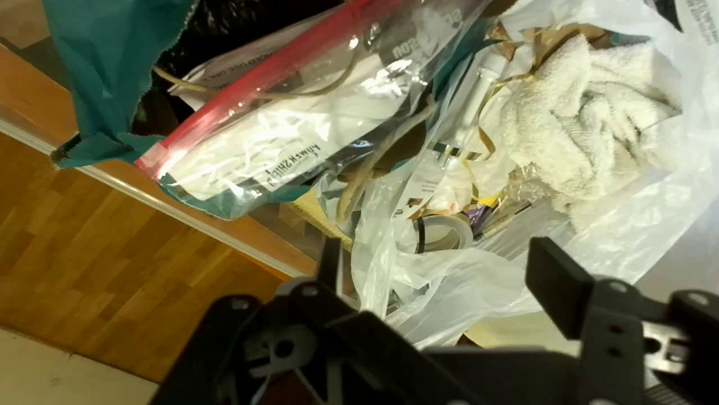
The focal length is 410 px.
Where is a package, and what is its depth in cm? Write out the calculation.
Pixel: (330, 97)
Edge pixels: (282, 48), (358, 159)
Apparent span = sqrt((358 - 282)^2 + (159 - 48)^2) = 135 px
Physical span: about 8.1 cm
Distance = focal length * physical span / apparent span = 410 * 8.1 / 135 = 24.6 cm
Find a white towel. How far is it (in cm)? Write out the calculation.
Pixel: (577, 114)
Edge pixels: (546, 61), (640, 167)
Apparent span = sqrt((640 - 546)^2 + (167 - 61)^2) = 142 px
Physical span: about 12.1 cm
Distance = focal length * physical span / apparent span = 410 * 12.1 / 142 = 34.9 cm
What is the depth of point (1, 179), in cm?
153.4
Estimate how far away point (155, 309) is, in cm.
204.1
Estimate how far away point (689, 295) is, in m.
0.114
